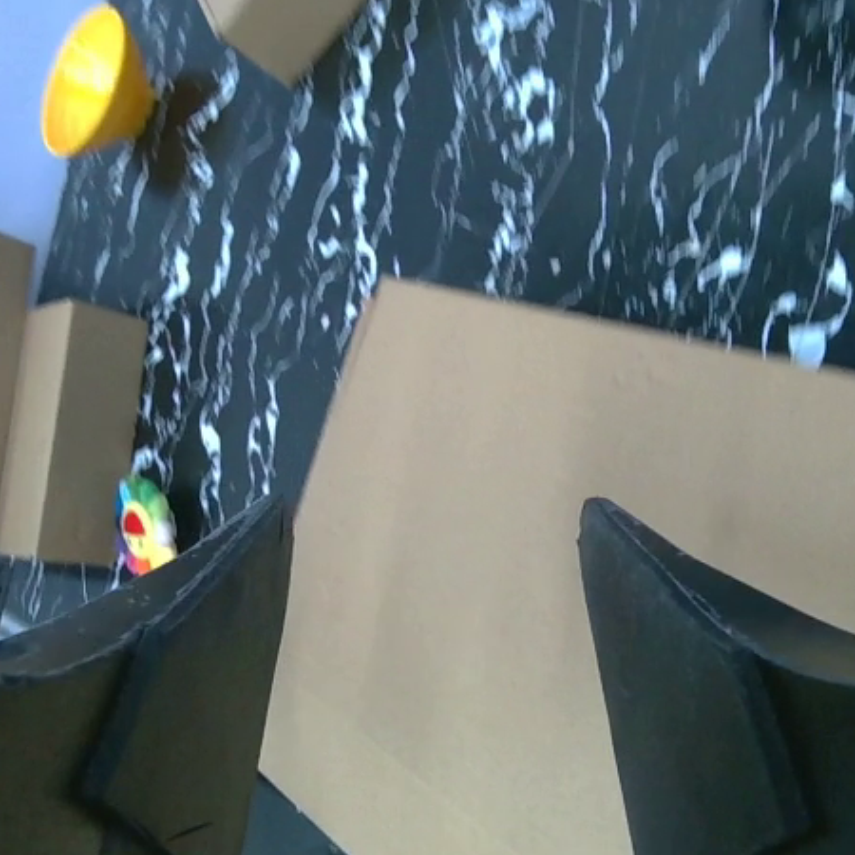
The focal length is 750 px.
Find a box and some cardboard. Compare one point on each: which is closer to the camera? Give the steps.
Box: at (82, 352), depth ≈ 52.5 cm
Cardboard: at (437, 732), depth ≈ 27.9 cm
Compare the depths: 27.9 < 52.5
Closer to the camera: cardboard
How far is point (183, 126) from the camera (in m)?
0.59
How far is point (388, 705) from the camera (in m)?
0.30
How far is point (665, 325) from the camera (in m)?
0.32
